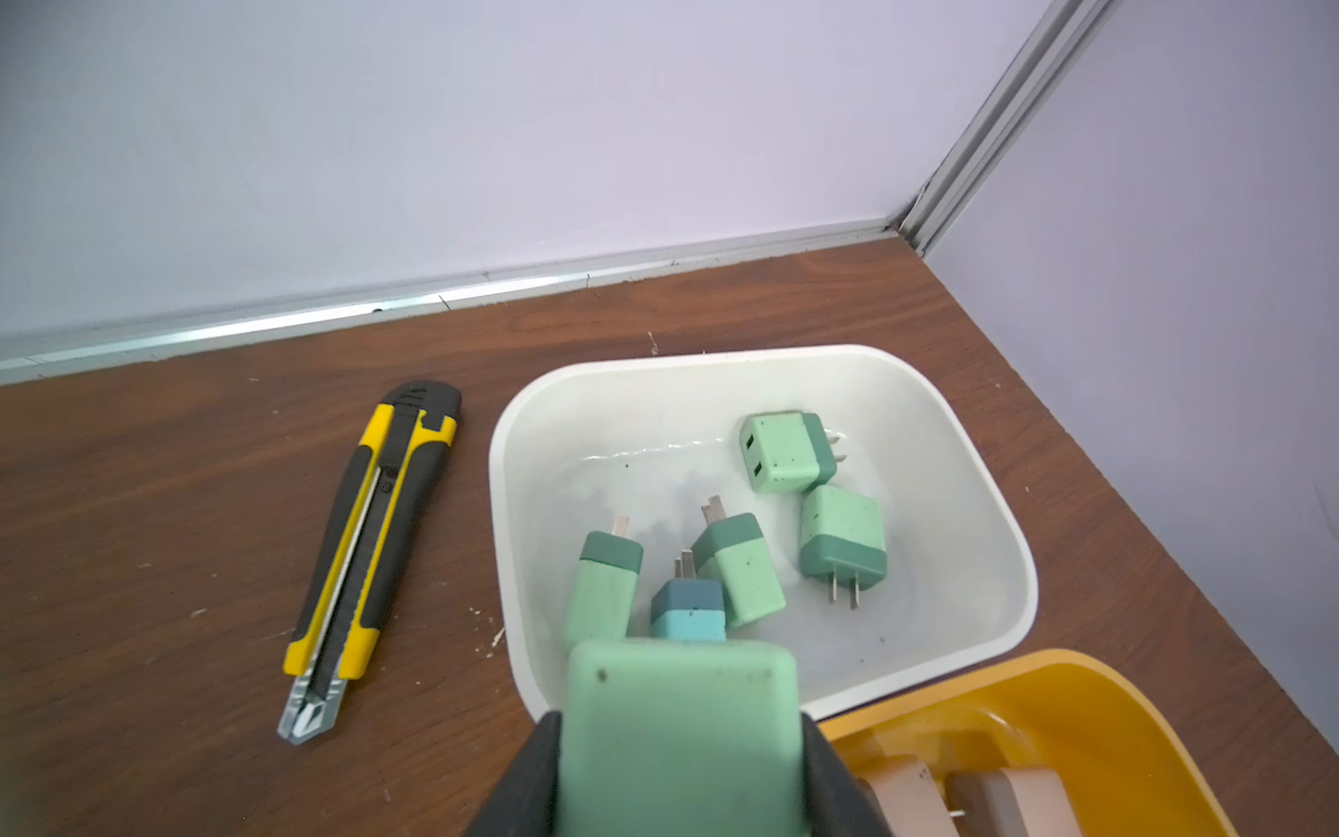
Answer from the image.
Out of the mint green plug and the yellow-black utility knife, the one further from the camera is the yellow-black utility knife.
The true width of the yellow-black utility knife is 3.7 cm.
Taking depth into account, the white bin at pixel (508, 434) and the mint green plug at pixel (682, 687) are 14.7 cm apart.
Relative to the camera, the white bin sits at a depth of 19.6 cm.
